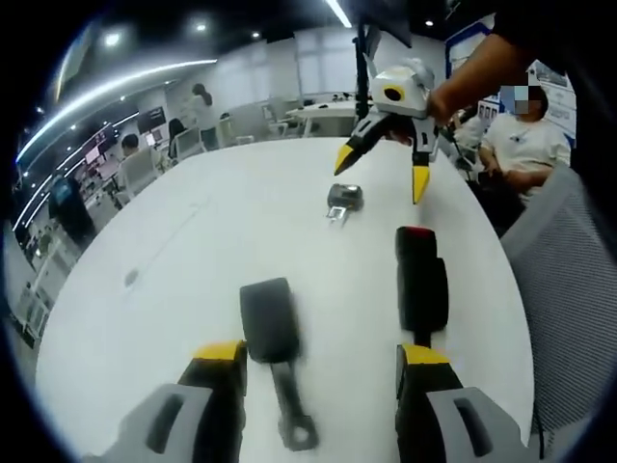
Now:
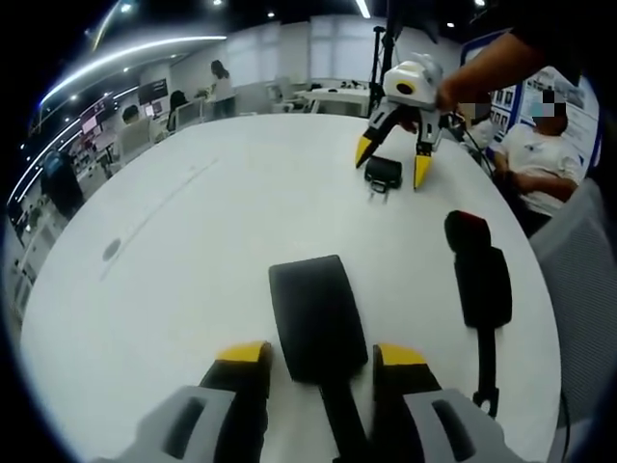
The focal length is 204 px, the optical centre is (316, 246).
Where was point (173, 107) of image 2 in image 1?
[172, 135]
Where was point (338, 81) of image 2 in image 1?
[330, 94]
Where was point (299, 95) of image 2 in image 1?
[292, 114]
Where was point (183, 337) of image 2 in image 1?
[188, 338]
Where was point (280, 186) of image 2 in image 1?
[259, 220]
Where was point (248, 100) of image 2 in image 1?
[244, 122]
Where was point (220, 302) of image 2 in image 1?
[213, 313]
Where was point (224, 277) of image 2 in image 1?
[216, 296]
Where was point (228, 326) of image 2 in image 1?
[218, 329]
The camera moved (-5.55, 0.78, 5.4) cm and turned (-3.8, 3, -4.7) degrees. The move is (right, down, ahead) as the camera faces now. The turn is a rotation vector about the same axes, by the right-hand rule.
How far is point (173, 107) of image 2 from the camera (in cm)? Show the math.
Match in image 1: (172, 135)
Lens distortion: too large to triangulate
Depth by eye ≈ 175.8 cm
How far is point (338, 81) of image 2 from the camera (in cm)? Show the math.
Match in image 1: (330, 94)
Lens distortion: too large to triangulate
Depth by eye ≈ 296.4 cm
